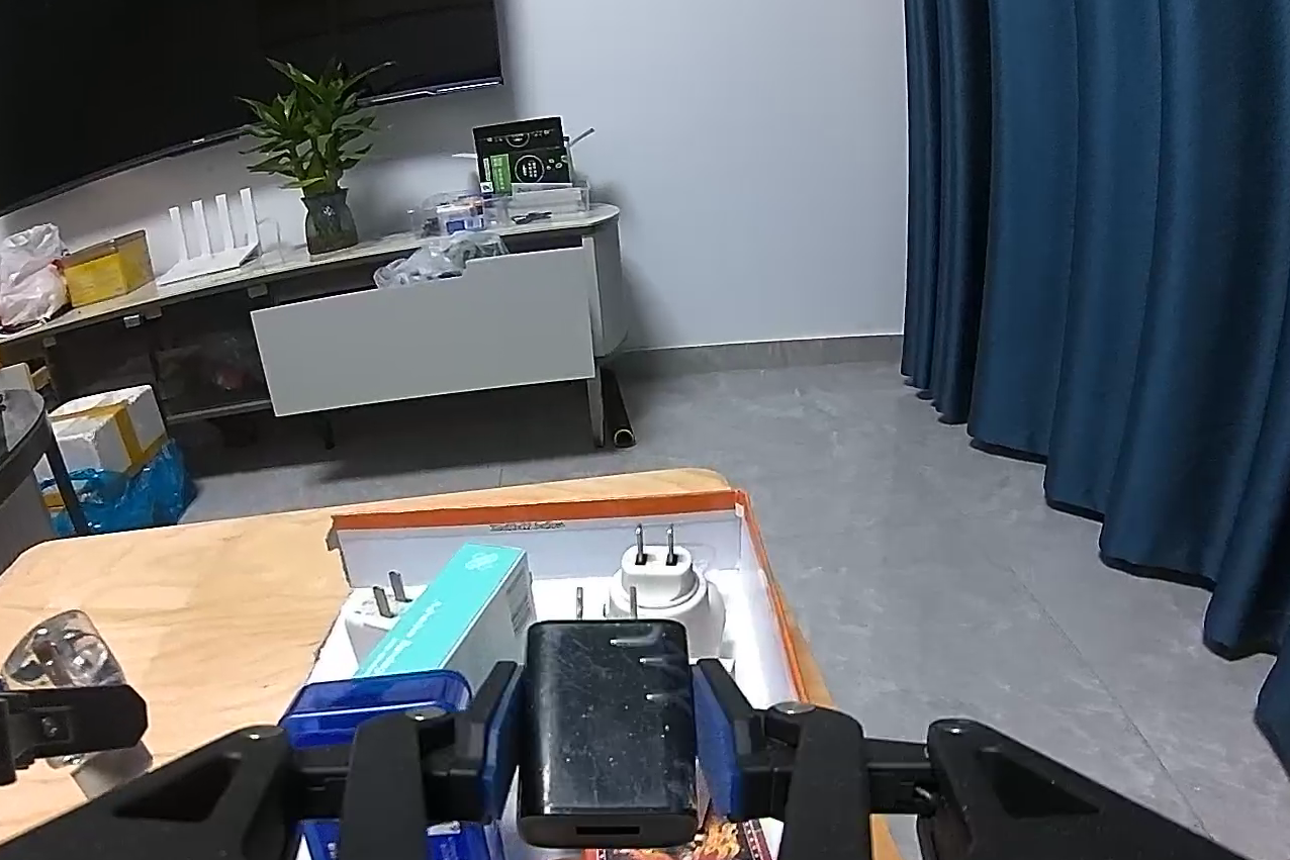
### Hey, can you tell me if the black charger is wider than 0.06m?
no

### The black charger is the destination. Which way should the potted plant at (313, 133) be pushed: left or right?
right

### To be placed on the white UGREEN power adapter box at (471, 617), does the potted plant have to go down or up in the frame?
down

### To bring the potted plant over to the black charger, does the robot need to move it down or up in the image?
down

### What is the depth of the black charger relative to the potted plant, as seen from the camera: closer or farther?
closer

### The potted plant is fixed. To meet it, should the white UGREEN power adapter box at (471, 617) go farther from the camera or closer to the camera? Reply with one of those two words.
farther

